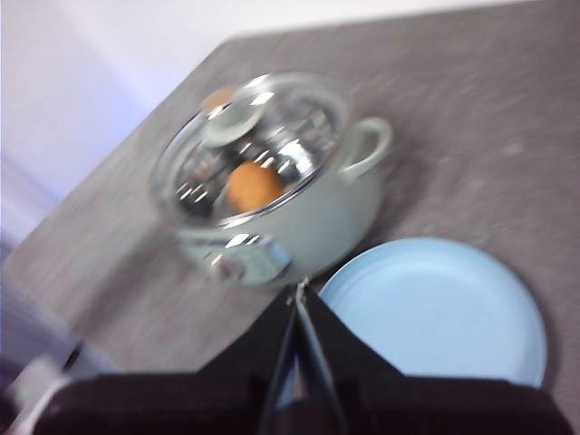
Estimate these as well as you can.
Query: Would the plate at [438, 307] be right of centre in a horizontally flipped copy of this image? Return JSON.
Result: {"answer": "no"}
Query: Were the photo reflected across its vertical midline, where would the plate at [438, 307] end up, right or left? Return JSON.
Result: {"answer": "left"}
